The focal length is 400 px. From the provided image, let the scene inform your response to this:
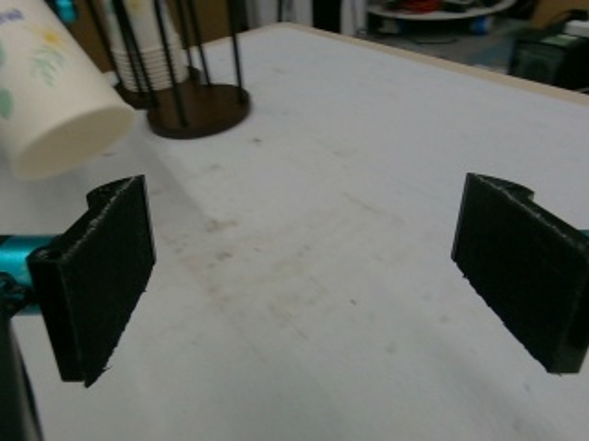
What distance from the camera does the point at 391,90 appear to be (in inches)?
16.30

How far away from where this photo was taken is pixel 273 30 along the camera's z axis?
624mm

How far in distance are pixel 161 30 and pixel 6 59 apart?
0.519ft

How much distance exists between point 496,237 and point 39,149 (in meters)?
0.19

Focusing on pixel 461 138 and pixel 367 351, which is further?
pixel 461 138

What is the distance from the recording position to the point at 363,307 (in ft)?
0.68

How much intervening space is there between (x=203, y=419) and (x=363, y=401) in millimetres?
68

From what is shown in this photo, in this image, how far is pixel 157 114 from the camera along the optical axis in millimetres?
388

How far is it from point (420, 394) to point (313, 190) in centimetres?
15.7

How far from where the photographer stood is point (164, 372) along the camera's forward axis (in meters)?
0.19

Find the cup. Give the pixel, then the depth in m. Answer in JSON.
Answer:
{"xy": [34, 87], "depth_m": 0.177}

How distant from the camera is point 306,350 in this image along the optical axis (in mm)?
191

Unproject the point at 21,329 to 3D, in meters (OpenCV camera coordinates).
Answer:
(-0.149, 0.060, 0.209)

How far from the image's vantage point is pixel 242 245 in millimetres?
250

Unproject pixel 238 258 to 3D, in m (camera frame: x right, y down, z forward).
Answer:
(-0.034, 0.023, 0.241)

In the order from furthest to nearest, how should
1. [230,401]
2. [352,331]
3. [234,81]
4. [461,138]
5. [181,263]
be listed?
[234,81] → [461,138] → [181,263] → [352,331] → [230,401]

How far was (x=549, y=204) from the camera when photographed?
0.854 feet
